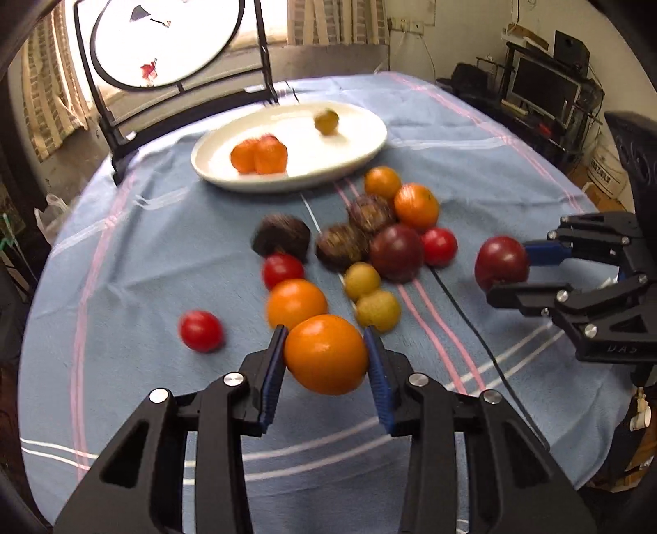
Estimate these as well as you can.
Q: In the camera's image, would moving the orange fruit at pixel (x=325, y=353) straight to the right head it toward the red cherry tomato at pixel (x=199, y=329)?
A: no
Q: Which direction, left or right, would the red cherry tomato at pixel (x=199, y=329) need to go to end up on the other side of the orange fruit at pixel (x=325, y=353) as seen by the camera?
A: right
